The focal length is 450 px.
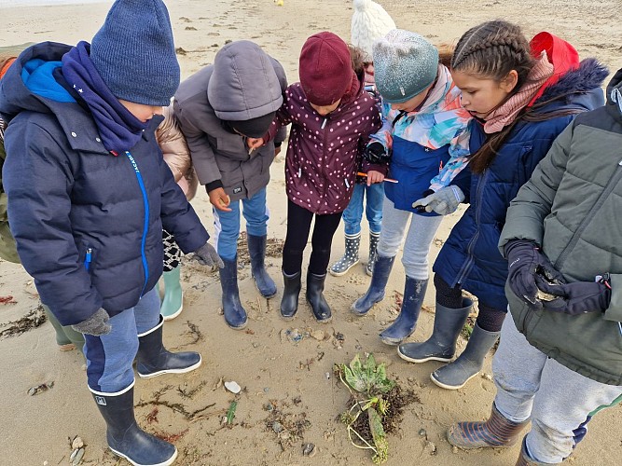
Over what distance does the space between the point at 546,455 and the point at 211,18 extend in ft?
45.5

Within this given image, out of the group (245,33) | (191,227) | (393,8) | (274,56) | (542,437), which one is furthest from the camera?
(393,8)

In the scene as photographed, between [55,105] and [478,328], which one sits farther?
[478,328]

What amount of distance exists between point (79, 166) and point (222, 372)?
162cm

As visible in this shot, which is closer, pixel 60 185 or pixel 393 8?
pixel 60 185

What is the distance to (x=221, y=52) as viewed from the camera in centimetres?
229

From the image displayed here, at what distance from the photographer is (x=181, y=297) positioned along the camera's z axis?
3.22m

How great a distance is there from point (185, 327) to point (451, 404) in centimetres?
178

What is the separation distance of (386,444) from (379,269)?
1.17 metres

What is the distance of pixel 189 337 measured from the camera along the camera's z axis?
3.05 m

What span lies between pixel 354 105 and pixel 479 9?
12.8m

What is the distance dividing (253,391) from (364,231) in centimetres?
203

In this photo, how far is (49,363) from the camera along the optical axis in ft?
9.13

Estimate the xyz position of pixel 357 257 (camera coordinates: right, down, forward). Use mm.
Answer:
(388, 206, 3779)

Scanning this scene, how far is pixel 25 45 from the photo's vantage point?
2.26m

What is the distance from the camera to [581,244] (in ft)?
4.87

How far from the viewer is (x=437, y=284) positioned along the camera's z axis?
2559 millimetres

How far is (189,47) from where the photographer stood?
31.4ft

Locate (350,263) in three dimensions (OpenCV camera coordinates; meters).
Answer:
(0.32, 0.25, 3.74)

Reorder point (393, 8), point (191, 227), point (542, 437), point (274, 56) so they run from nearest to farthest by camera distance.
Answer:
point (542, 437), point (191, 227), point (274, 56), point (393, 8)

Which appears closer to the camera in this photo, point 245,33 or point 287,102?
point 287,102

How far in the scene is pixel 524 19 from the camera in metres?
11.4

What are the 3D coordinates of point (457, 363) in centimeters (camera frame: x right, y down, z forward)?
(85, 76, 264)
